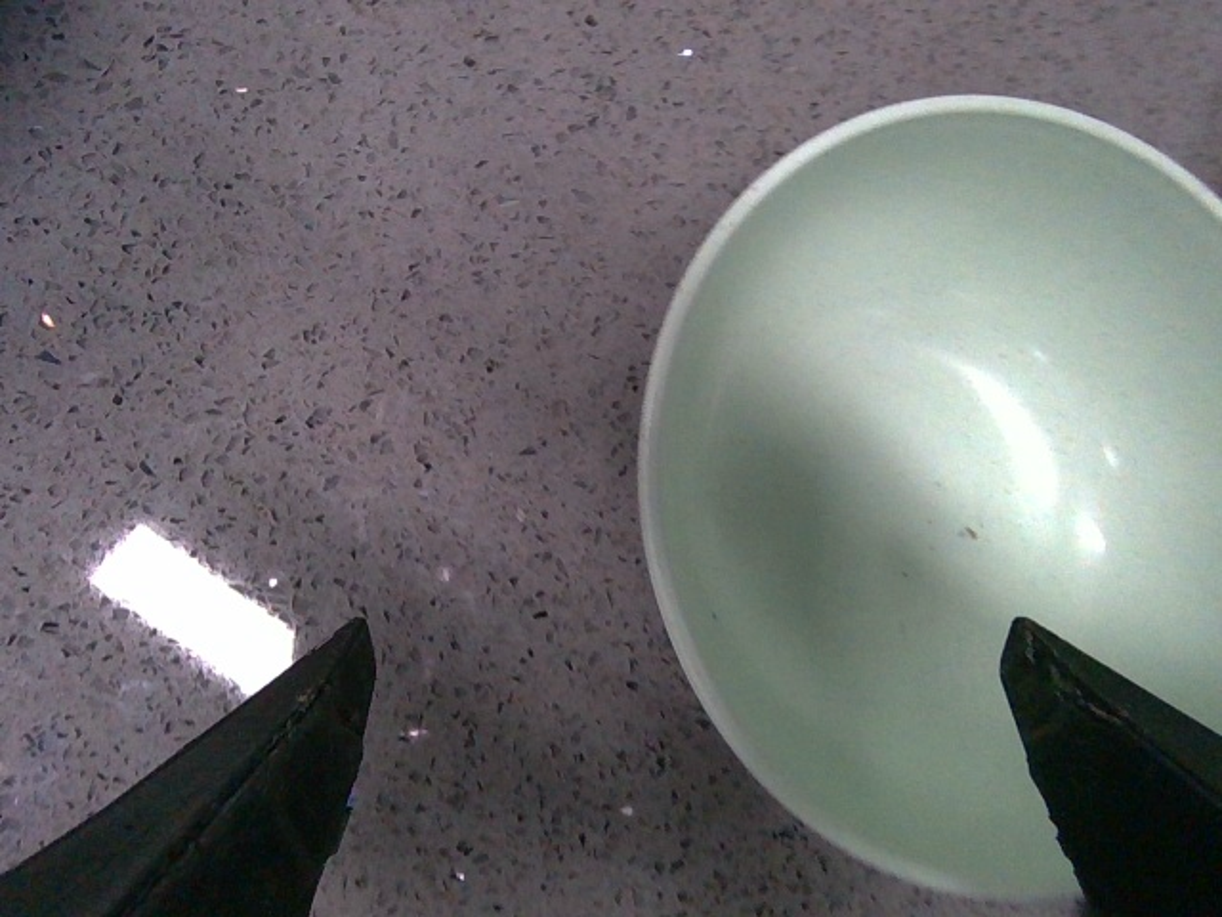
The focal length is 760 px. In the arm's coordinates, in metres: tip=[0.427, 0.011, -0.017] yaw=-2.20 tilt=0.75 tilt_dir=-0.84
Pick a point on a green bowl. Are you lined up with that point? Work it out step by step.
Green bowl: at (930, 421)
Where the gripper would land if lowered vertically: (587, 633)
Gap right in the image ≈ 0.076 m
Gap up in the image ≈ 0.048 m
Image right, in the arm's axes = (cos(yaw), sin(yaw)) = (cos(-2.20), sin(-2.20)) = (-0.589, -0.808)
Image up, in the arm's axes = (-sin(yaw), cos(yaw)) = (0.808, -0.589)
Move = gap right · image right + gap up · image up = 0.076 · (-0.589, -0.808) + 0.048 · (0.808, -0.589) = (-0.006, -0.090) m
New position = tip + move = (0.427, 0.011) + (-0.006, -0.090) = (0.421, -0.079) m
Distance to move = √((-0.006)² + (-0.090)²) = 0.090 m
Lined up (within 0.02 m)? 0.090 ≥ 0.02, so no
